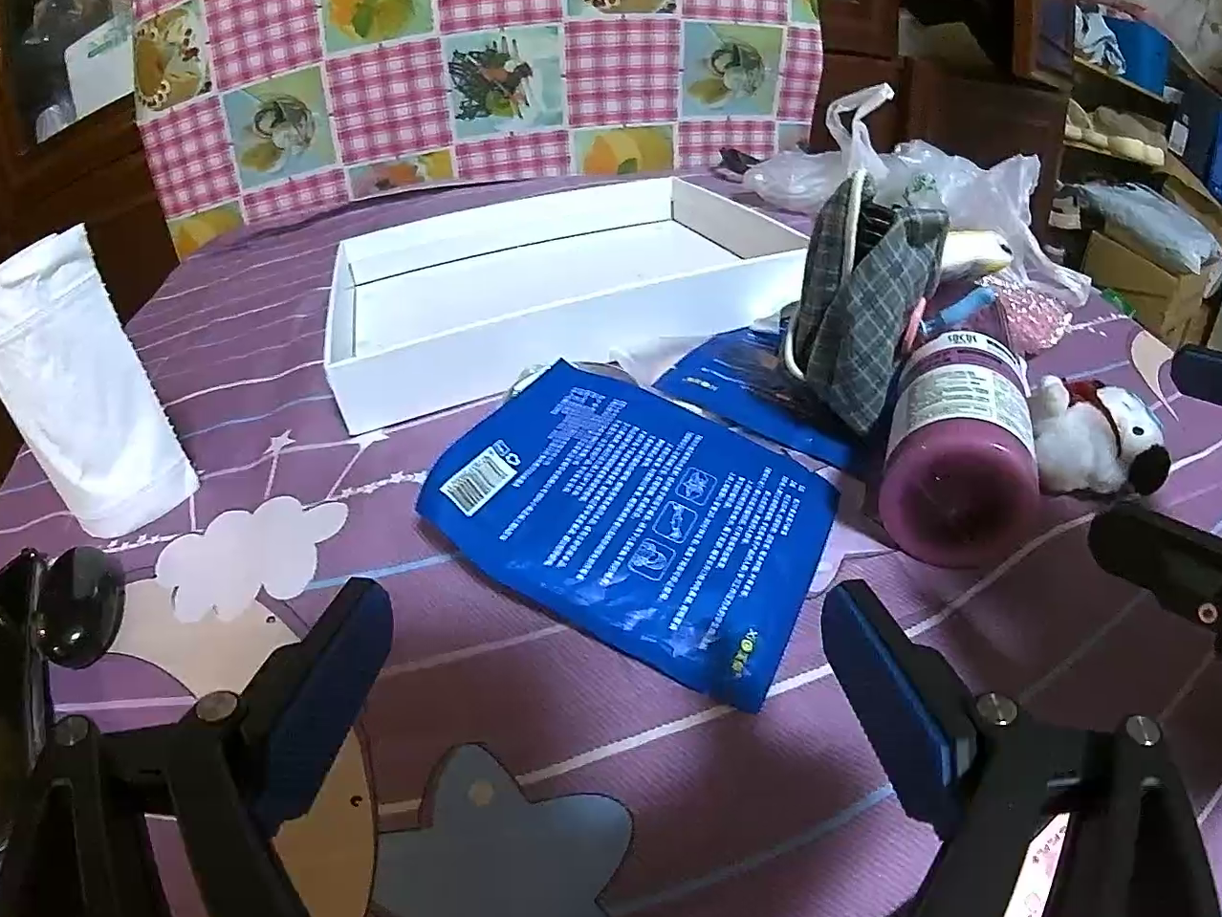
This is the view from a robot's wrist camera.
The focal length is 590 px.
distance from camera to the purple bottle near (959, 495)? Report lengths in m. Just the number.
0.161
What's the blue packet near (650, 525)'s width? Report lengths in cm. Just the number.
12.6
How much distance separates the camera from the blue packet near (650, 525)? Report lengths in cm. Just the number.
18.7
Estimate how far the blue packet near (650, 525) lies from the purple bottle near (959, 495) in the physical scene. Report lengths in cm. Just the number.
10.2
